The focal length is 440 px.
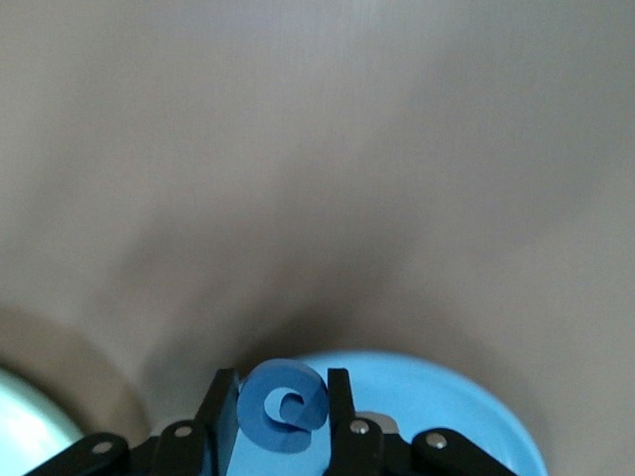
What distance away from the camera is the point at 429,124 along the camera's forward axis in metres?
0.198

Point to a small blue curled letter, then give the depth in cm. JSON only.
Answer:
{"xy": [282, 408], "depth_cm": 14.8}

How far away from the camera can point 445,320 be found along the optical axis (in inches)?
8.79

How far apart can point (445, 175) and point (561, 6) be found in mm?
85

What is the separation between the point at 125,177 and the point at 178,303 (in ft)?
0.219

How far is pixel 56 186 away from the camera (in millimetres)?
206

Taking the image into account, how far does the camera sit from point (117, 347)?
0.228m

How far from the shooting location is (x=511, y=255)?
0.703 ft

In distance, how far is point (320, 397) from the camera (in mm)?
147

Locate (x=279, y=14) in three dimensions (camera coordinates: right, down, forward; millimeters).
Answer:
(-16, -96, 186)

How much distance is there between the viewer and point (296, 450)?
150mm

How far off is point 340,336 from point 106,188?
135 mm

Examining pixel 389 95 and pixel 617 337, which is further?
pixel 617 337

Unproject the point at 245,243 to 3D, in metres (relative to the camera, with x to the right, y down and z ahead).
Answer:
(-0.035, 0.002, 0.213)

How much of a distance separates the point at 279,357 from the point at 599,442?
0.593ft

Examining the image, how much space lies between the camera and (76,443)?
0.110m

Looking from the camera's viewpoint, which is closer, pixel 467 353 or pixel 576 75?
pixel 576 75
